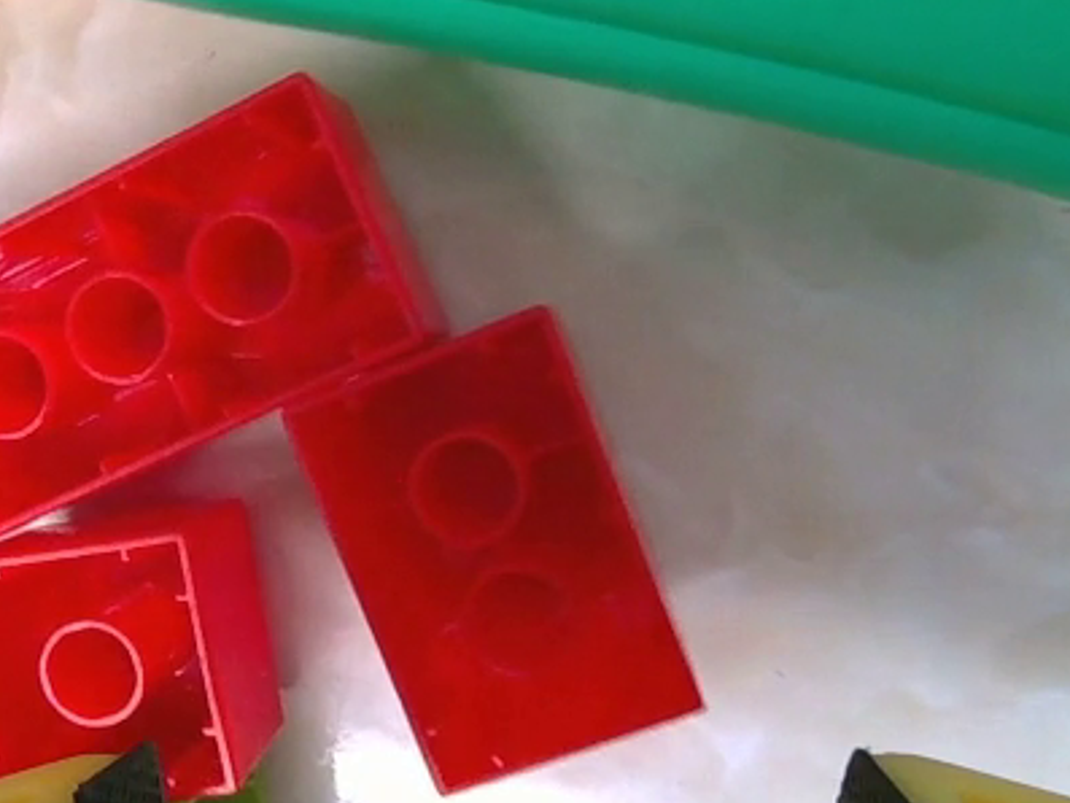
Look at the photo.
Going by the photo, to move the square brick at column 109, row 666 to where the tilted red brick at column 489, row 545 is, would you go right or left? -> right
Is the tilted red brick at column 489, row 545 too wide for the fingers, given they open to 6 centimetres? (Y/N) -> N
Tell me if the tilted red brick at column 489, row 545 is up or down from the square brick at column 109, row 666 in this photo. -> up
